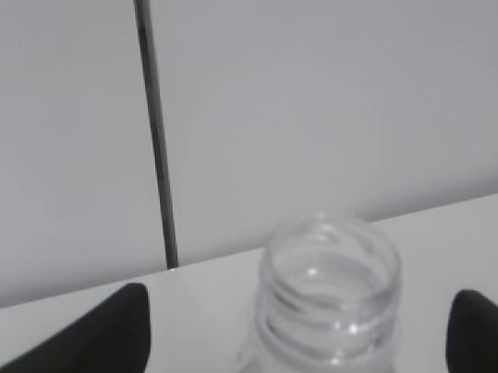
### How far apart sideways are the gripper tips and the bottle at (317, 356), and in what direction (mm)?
right by 11 millimeters

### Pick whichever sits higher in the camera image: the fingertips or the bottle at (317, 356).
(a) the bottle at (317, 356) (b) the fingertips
(b) the fingertips

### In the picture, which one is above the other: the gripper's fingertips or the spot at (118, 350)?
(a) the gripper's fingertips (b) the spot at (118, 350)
(a) the gripper's fingertips

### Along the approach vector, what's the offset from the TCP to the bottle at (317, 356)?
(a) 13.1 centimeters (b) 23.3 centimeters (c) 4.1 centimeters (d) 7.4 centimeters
(a) 13.1 centimeters

